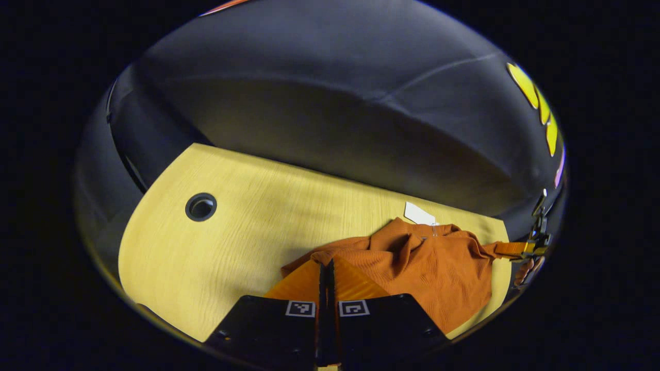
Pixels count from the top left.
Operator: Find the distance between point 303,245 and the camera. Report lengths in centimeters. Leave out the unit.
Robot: 18.1
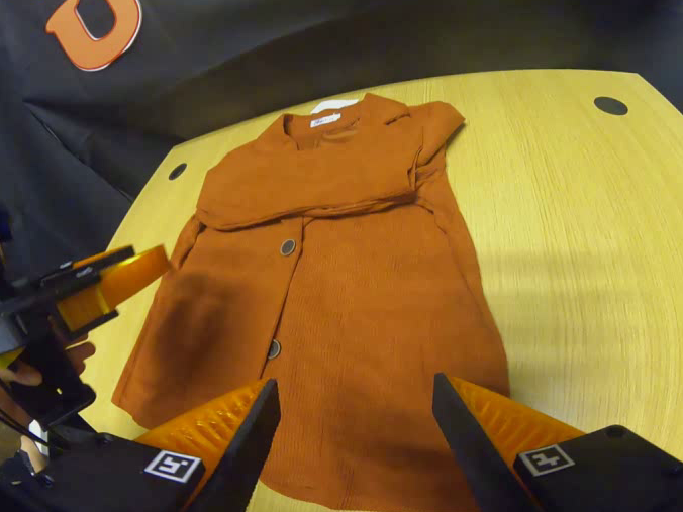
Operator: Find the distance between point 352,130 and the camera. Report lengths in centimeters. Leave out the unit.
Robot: 45.8
